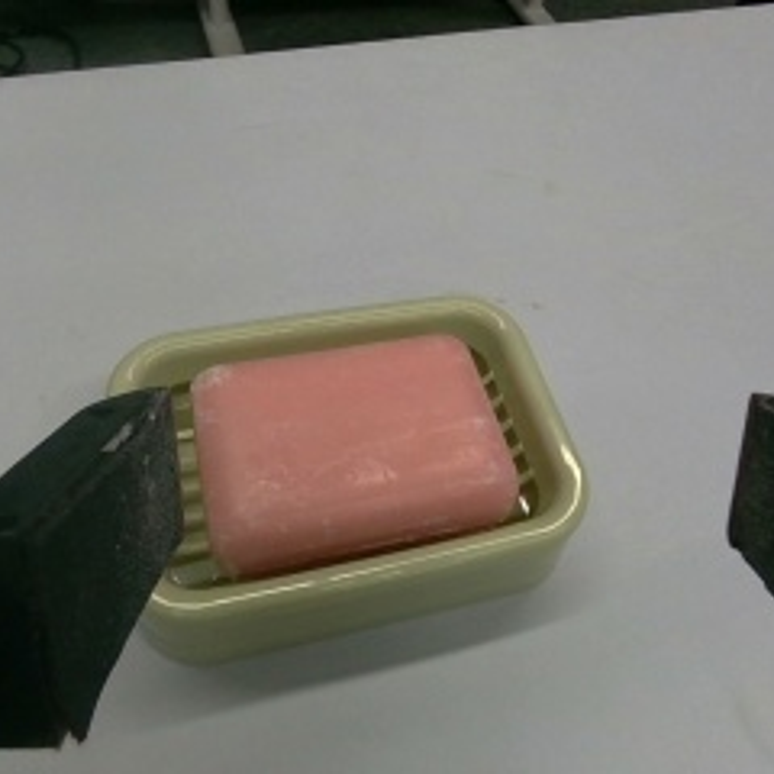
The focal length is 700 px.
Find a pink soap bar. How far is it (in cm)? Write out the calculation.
Pixel: (353, 449)
Edges: (202, 476), (502, 433)
Apparent span = √((502 - 202)² + (476 - 433)²) = 303 px
Actual span ≈ 7.5 cm
Distance from the camera = focal length × actual span / apparent span = 700 × 7.5 / 303 = 17.3 cm
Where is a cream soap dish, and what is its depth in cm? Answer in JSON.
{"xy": [543, 540], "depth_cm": 17.9}
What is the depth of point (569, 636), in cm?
19.6
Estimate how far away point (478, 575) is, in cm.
18.2
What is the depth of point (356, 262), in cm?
26.7
